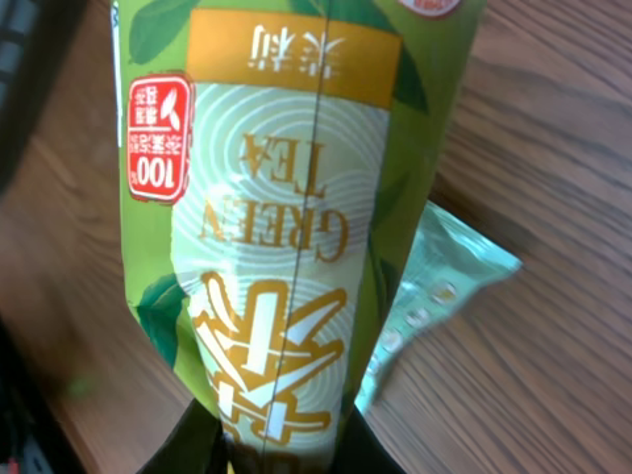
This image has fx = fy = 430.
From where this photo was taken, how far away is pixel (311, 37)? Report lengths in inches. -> The depth is 2.1 in.
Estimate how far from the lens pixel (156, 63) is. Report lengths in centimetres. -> 5.9 cm or so.
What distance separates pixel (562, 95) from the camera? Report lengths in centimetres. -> Approximately 21.7 cm.
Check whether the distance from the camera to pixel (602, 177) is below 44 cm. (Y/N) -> Y
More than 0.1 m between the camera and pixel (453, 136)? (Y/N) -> Y
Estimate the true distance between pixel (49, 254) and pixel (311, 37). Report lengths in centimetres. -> approx 43.2 cm
